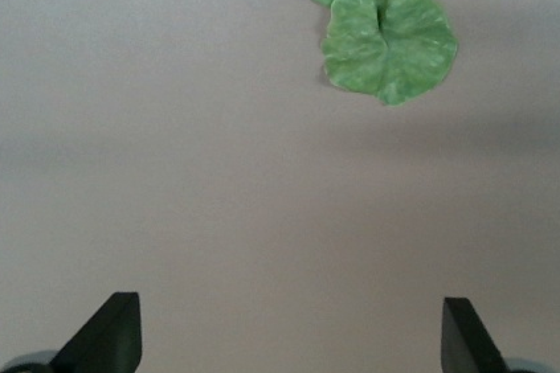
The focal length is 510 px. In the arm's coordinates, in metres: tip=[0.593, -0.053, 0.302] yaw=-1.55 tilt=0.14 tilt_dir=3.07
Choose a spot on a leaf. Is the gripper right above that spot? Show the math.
Leaf: pixel (389, 46)
Going straight down, the gripper lands at: (317, 122)
Error right in the picture ≈ 0.062 m
Error up in the picture ≈ 0.067 m
Picture right, in the arm's axes = (cos(yaw), sin(yaw)) = (cos(-1.55), sin(-1.55)) = (0.021, -1.000)
Picture up, in the arm's axes = (-sin(yaw), cos(yaw)) = (1.000, 0.021)
Move = error right * picture right + error up * picture up = 0.062 * (0.021, -1.000) + 0.067 * (1.000, 0.021) = (0.068, -0.061) m
Target = tip + move = (0.593, -0.053) + (0.068, -0.061) = (0.661, -0.114) m
Distance to move = sqrt(0.068^2 + (-0.061)^2) = 0.091 m
Lined up (within 0.02 m)? 0.091 >= 0.02, so no
